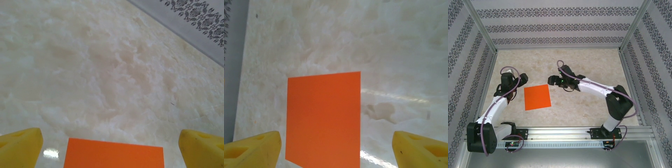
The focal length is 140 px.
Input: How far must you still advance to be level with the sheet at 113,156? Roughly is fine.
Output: Around 0.08 m.
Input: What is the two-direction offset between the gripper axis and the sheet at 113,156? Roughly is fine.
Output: Right: 0.01 m, down: 0.13 m.
